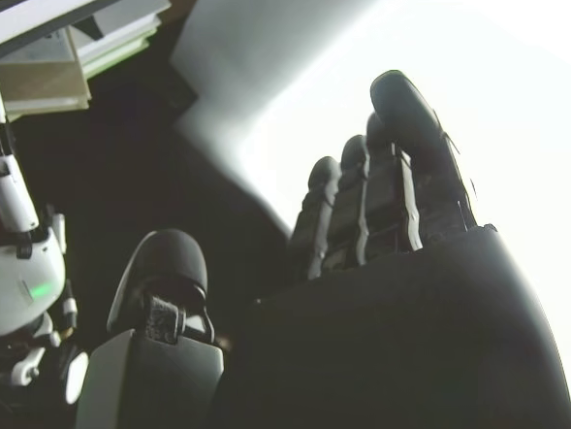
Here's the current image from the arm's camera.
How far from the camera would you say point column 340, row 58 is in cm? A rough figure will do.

42 centimetres.

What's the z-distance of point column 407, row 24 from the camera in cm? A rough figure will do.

35 centimetres.

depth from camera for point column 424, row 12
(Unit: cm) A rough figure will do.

33 centimetres.

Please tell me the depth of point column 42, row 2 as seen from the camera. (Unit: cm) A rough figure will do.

19 centimetres.

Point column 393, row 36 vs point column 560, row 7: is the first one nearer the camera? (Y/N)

N.

